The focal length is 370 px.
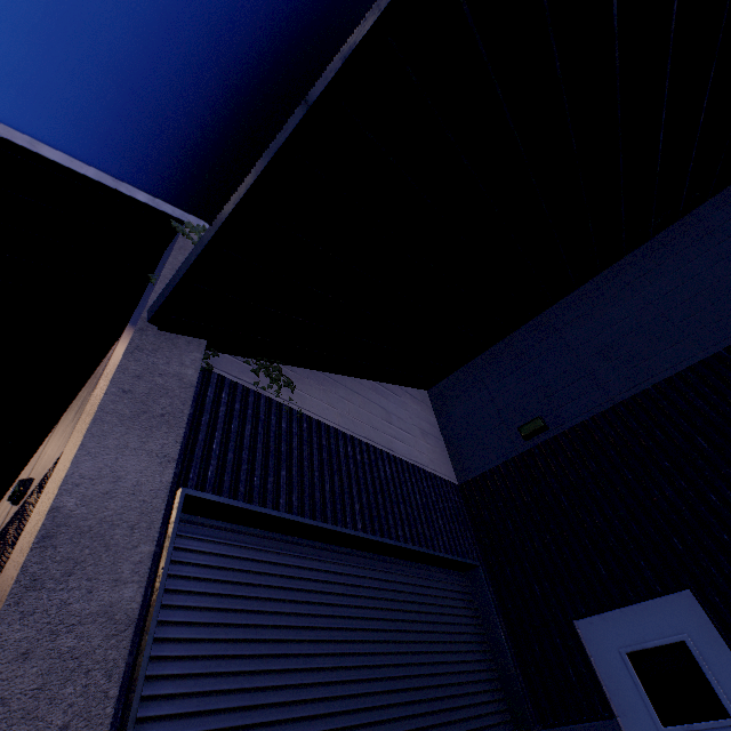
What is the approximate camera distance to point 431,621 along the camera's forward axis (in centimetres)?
478

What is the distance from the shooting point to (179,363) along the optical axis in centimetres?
372

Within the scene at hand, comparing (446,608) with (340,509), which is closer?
(340,509)

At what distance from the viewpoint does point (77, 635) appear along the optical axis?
6.83ft

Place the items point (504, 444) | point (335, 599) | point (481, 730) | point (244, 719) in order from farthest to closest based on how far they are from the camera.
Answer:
1. point (504, 444)
2. point (481, 730)
3. point (335, 599)
4. point (244, 719)

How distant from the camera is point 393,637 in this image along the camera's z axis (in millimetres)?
4188

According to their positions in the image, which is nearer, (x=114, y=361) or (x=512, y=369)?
(x=114, y=361)

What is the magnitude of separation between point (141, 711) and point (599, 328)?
7.80 m

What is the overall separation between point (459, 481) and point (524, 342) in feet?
10.5

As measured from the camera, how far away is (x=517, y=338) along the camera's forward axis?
788 cm

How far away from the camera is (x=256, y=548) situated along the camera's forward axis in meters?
3.59

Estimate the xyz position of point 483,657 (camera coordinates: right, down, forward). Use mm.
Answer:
(1664, 4108, 5145)

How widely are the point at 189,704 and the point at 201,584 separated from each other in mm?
747

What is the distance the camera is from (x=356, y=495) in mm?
4863

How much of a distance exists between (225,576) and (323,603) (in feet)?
3.77

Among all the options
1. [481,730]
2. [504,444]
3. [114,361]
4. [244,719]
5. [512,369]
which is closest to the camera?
[244,719]

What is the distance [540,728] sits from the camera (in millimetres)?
4789

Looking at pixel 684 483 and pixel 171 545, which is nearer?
pixel 171 545

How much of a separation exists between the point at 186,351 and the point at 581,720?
21.6 feet

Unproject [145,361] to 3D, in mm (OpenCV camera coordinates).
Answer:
(-2073, -38, 3445)

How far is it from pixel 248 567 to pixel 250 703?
0.96 m

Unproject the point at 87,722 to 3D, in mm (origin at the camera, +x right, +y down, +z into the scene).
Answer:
(-1466, 1882, 1927)

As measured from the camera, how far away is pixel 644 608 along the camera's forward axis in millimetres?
4762
